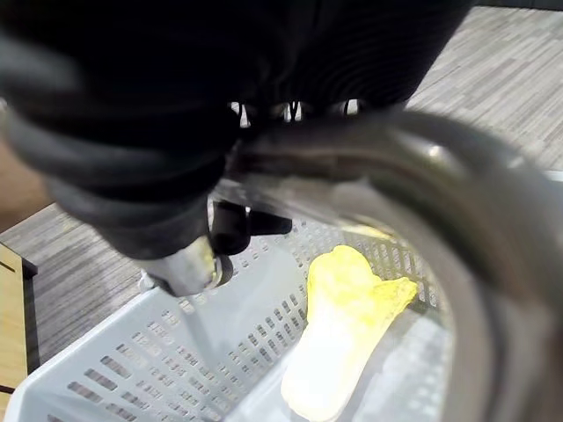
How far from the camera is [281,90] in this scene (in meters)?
0.07

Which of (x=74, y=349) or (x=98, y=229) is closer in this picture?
(x=98, y=229)

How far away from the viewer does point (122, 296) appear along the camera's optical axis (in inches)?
30.39

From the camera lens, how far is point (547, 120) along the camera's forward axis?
2.495 feet

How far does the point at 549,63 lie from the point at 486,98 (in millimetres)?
326

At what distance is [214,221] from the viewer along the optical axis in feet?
0.39

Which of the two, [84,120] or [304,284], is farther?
[304,284]

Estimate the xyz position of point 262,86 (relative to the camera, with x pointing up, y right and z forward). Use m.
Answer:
(0.032, -0.003, 0.064)

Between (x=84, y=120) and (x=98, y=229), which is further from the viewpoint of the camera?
(x=98, y=229)

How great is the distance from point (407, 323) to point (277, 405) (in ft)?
0.57

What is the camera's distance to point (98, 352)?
0.664ft

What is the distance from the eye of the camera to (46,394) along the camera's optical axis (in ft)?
0.60

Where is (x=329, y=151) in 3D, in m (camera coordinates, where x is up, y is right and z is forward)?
(0.017, 0.014, 0.066)

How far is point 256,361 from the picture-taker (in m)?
0.30

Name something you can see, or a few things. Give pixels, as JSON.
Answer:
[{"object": "yellow cabbage", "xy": [339, 334]}]

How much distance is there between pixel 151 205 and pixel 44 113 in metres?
0.03

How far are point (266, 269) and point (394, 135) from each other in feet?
0.73

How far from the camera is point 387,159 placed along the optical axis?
0.186 feet
